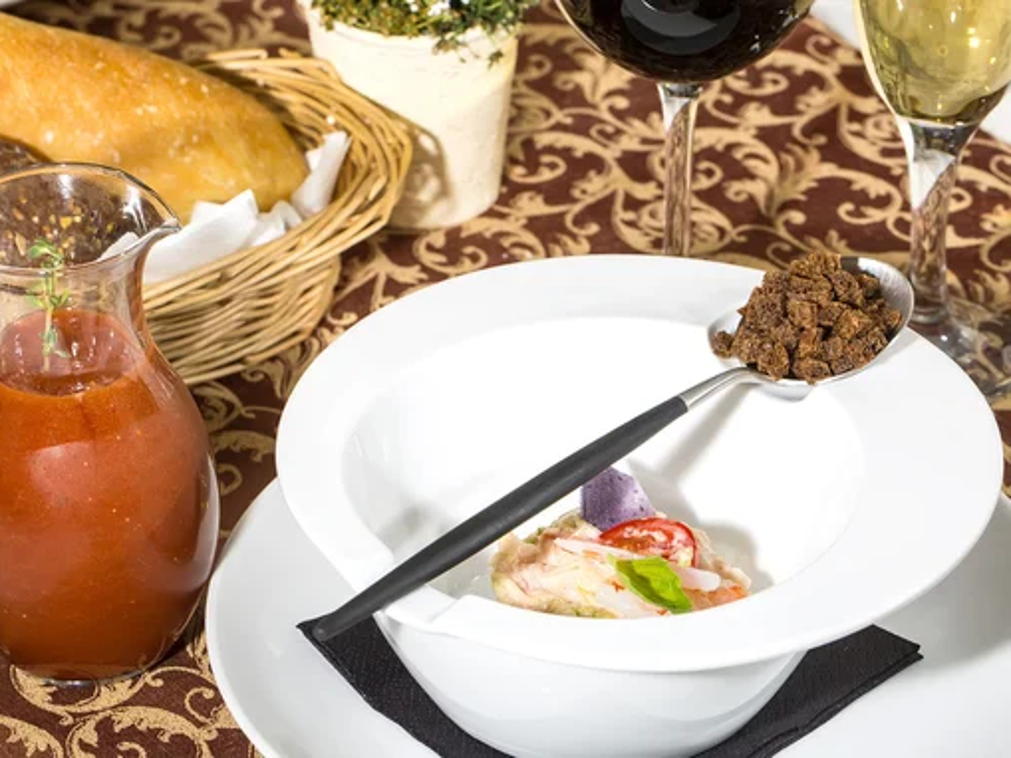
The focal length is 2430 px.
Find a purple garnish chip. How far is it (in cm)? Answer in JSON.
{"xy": [612, 501], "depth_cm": 81.2}
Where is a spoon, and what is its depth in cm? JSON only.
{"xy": [586, 467], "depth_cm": 76.5}
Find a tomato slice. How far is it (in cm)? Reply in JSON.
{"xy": [654, 538], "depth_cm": 78.7}
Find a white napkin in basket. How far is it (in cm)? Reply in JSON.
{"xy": [243, 219], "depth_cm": 98.5}
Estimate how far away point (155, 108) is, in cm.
105.6
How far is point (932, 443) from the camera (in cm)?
77.3
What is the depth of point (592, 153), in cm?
114.6
